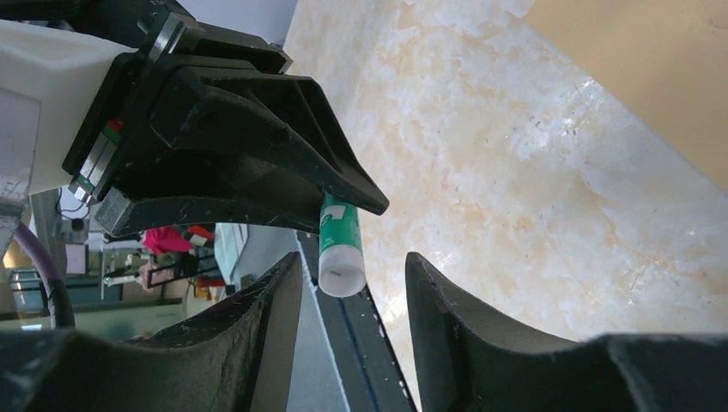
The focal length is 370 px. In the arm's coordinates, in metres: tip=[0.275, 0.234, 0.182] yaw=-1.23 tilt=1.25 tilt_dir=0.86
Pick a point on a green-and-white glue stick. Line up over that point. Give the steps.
Green-and-white glue stick: at (342, 279)
Spot straight below the gripper: (359, 259)
Offset right in the image ≈ -0.007 m
Offset up in the image ≈ -0.008 m
Image right, in the arm's axes = (cos(yaw), sin(yaw)) = (cos(-1.23), sin(-1.23)) = (0.334, -0.942)
Image up, in the arm's axes = (-sin(yaw), cos(yaw)) = (0.942, 0.334)
Move = offset right × image right + offset up × image up = -0.007 × (0.334, -0.942) + (-0.008) × (0.942, 0.334) = (-0.010, 0.004) m
Target = tip + move = (0.275, 0.234) + (-0.010, 0.004) = (0.265, 0.238) m
Distance to move = √((-0.010)² + 0.004²) = 0.011 m
Lined up before the move (within 0.02 m)? 0.011 < 0.02, so yes
